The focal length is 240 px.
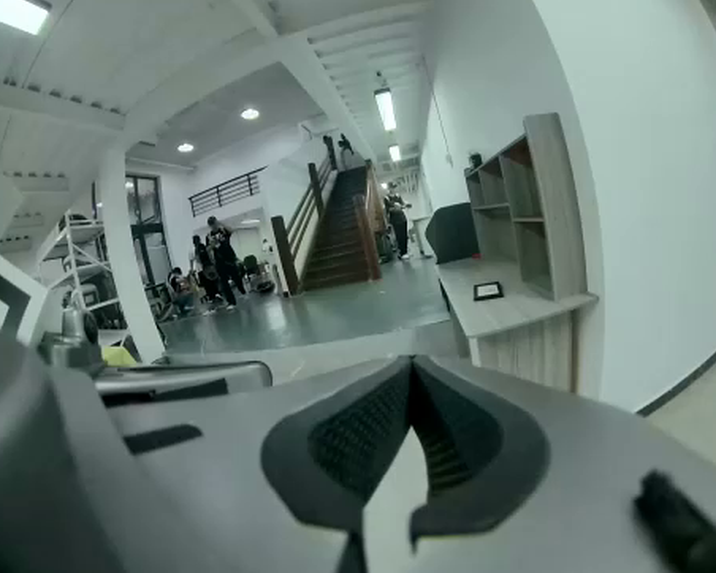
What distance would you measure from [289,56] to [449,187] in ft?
7.15

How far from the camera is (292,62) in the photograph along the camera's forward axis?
161.5cm

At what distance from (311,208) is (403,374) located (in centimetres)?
480.1

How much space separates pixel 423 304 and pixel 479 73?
1868mm

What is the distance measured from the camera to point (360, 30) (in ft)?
4.79

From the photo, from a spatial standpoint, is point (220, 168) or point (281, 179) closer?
point (281, 179)

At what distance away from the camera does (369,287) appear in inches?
130.87

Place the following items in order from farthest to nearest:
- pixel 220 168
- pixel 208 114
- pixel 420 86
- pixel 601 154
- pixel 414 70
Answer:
pixel 220 168
pixel 208 114
pixel 420 86
pixel 414 70
pixel 601 154

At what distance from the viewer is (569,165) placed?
48.5cm

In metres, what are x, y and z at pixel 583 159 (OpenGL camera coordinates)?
(0.626, 0.343, -0.419)

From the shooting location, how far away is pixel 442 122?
6.376ft

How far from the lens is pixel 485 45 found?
647 mm

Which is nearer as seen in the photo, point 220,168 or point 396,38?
point 396,38

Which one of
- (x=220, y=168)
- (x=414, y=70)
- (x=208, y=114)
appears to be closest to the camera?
(x=414, y=70)

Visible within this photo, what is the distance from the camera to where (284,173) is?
4.01 metres

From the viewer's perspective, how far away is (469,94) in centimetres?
106.4

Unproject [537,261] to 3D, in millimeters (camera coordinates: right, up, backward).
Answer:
(741, 79, -815)

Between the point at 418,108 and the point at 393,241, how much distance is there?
8.777 ft

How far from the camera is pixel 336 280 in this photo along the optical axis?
3.94 m

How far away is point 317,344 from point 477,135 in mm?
1983

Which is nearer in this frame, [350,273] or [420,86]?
[420,86]

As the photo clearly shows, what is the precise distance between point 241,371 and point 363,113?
4.02 meters

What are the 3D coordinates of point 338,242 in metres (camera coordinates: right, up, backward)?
(-0.377, 0.791, -4.416)
